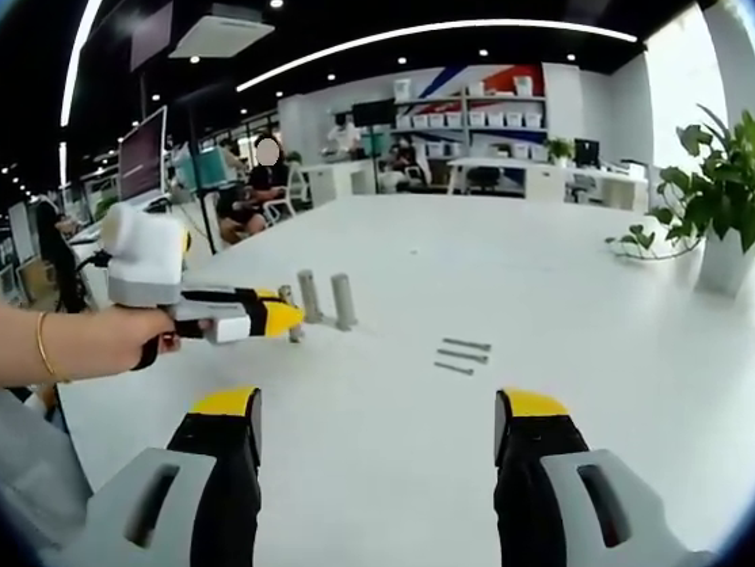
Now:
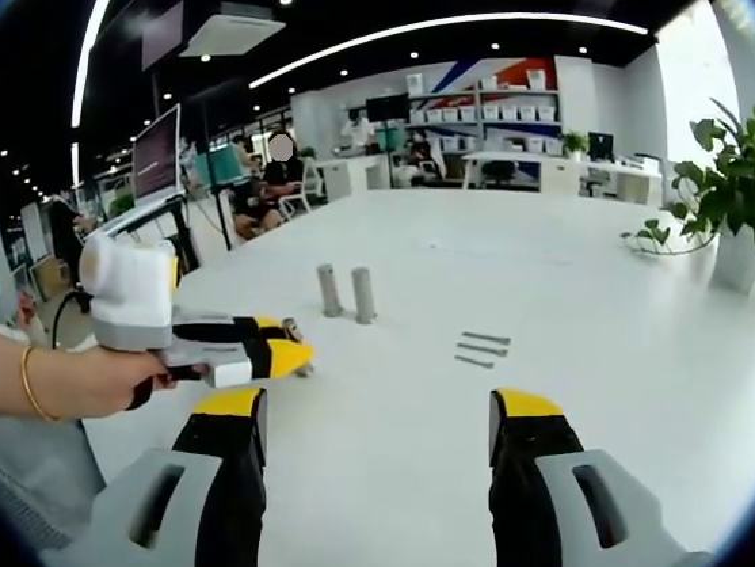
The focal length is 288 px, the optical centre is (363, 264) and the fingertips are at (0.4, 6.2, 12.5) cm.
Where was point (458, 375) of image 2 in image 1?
[440, 382]
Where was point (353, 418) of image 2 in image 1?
[336, 423]
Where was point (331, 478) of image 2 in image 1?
[318, 481]
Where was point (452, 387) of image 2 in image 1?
[434, 393]
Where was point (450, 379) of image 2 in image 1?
[432, 385]
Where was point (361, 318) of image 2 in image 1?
[341, 324]
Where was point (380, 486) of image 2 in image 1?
[365, 491]
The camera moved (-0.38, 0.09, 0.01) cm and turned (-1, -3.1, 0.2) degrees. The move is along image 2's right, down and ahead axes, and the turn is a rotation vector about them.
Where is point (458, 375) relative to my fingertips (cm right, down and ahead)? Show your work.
Same point in image 1: (440, 382)
Lens distortion: small
With the camera's turn undone = (440, 382) rotated by (1, 3.1, -0.2) degrees = (457, 378)
Disparity in y = 378 - 375 = 3 px, too small to triangulate
Depth: about 23.7 cm
Right of the camera: about 8.6 cm
Down from the camera: about 10.1 cm
From the fingertips = (right, down, depth) - fingertips = (8.6, 10.1, 23.7) - (0.4, 6.2, 12.5) = (8.2, 3.9, 11.2) cm
Between the fingers? no
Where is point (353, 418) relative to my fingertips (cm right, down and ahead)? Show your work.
Same point in image 1: (336, 423)
Lens distortion: too large to triangulate
Depth: about 21.1 cm
Right of the camera: about -0.9 cm
Down from the camera: about 12.6 cm
From the fingertips = (right, down, depth) - fingertips = (-0.9, 12.6, 21.1) - (0.4, 6.2, 12.5) = (-1.3, 6.4, 8.6) cm
Between the fingers? no
